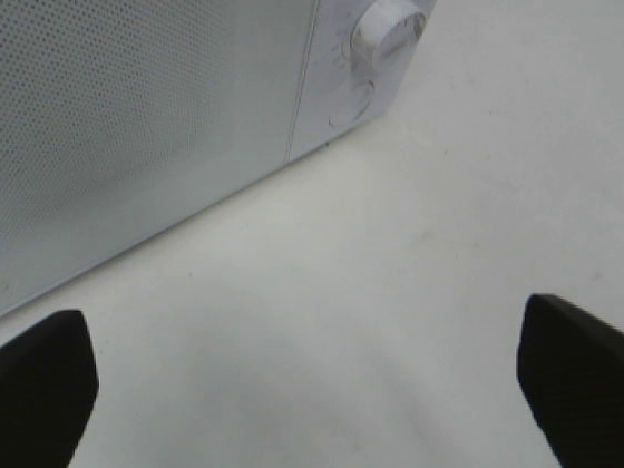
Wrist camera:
Prompt: How far up or down in the gripper frame must the TCP shift to be aligned with the microwave at [111, 117] in inches? Answer in JSON. Positive means down.
Response: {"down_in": -1.7}

Prompt: The gripper needs to line up with the microwave at [111, 117]; what side-to-side move does that take in inches? Answer in JSON. Use signs: + is right.
Response: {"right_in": -2.9}

Prompt: For this image, determine the depth of the microwave at [111, 117]. Use inches. Answer in JSON.
Response: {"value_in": 8.2}

